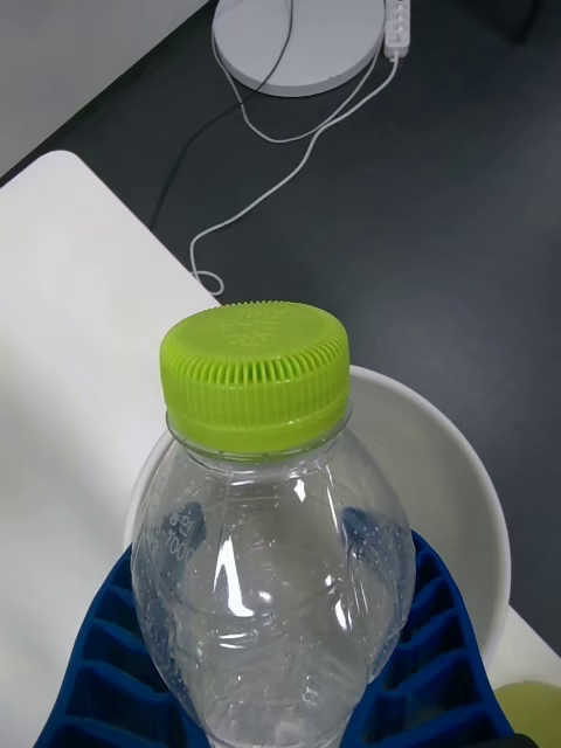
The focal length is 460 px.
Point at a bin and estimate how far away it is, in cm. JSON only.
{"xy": [469, 491], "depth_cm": 26.1}
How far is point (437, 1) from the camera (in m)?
1.514
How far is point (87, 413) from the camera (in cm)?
51.9
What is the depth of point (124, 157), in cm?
149.8
